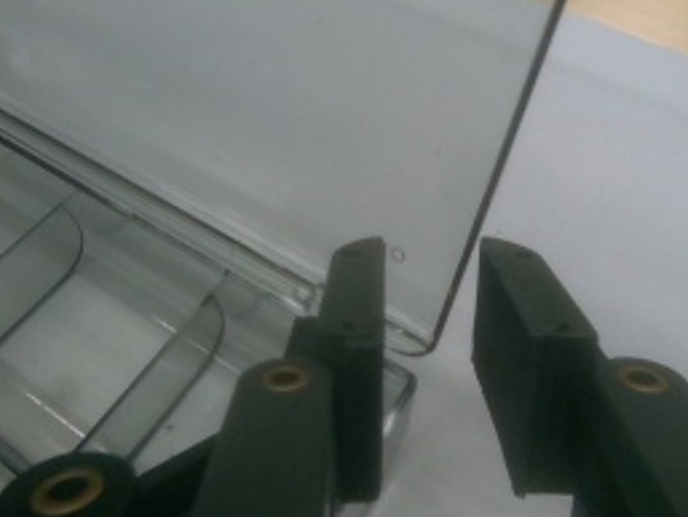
### Of the surface at (531, 376) and the surface at (590, 218), which sits deeper in the scene?
surface at (590, 218)

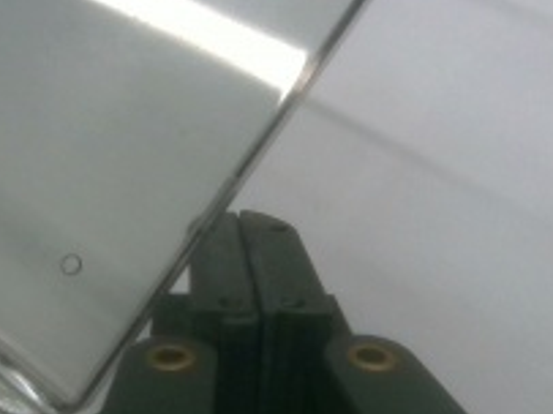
### Of the surface at (88, 265) and the surface at (292, 99), which sits deeper in the scene?
surface at (292, 99)

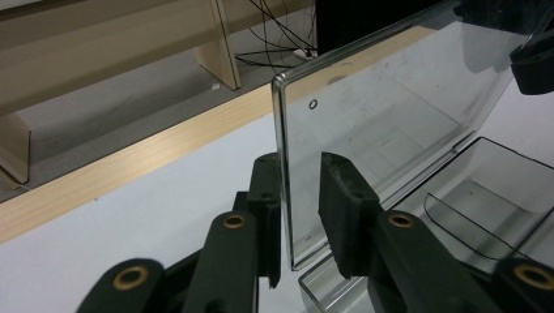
### Of the surface at (307, 252) and the surface at (42, 291), which sits deeper in the scene?
surface at (42, 291)

